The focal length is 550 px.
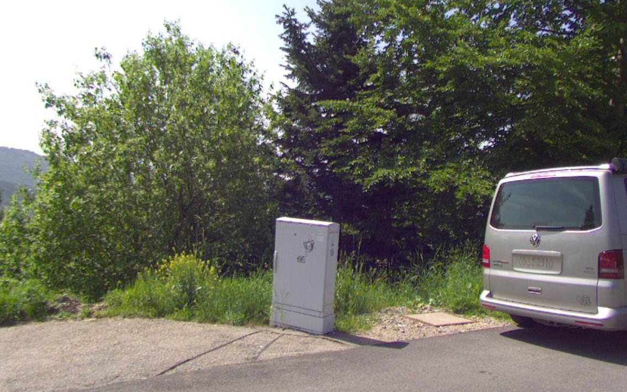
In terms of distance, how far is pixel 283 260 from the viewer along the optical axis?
6.91m

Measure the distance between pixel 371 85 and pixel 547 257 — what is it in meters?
8.14

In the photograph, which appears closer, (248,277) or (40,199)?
(248,277)

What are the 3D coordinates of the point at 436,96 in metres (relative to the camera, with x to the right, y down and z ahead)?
(2.77, -2.14, 12.35)

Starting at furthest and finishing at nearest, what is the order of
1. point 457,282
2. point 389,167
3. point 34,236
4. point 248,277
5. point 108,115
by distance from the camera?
point 34,236, point 108,115, point 389,167, point 457,282, point 248,277

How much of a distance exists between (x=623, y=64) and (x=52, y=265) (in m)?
13.2

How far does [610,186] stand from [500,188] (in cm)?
139

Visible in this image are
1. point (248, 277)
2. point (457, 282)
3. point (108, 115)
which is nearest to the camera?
point (248, 277)

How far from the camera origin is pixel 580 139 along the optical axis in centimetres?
1080

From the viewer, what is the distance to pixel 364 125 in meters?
12.4

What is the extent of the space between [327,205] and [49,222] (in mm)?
7014

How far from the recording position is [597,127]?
1000 centimetres

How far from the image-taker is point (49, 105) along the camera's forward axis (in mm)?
13044

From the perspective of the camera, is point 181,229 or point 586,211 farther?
point 181,229

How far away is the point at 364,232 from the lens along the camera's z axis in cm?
1313

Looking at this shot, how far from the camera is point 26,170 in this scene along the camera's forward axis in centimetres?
1332

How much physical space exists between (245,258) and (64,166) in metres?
5.72

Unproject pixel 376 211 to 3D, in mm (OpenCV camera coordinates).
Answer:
(1581, 380, 13845)

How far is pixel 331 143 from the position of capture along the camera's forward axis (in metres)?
12.4

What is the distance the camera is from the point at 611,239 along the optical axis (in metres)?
5.53

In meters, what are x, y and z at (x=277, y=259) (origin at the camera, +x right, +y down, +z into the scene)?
(-0.46, 0.76, 6.93)

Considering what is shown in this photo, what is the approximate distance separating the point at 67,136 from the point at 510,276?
10342 mm

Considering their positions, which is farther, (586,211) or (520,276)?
(520,276)
